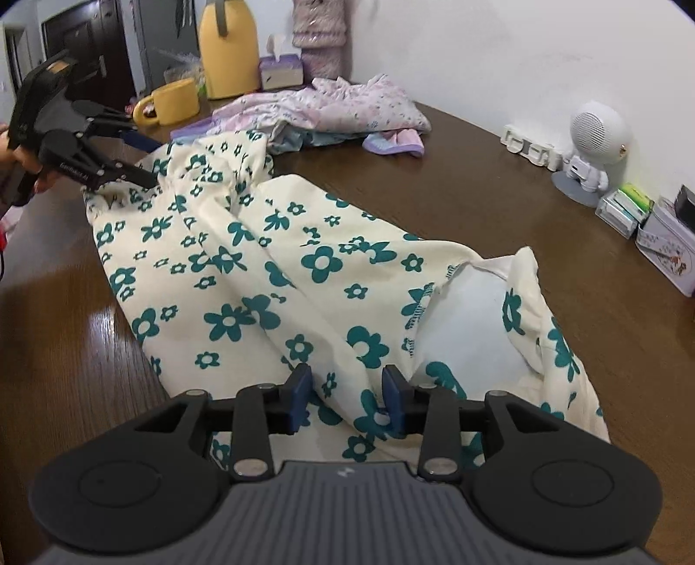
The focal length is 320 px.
Question: Distance between the surface at column 421, row 338 and the yellow jug at column 228, row 48 please
Measure in centimeters. Don't use digits.
Answer: seventy-two centimetres

Question: Can you tell if the yellow jug at column 228, row 48 is closer to the camera than the surface at column 349, row 327? Yes or no?
Answer: no

Question: Depth check: which is nearer the camera, the surface at column 421, row 338 or the surface at column 576, row 276?
Answer: the surface at column 421, row 338

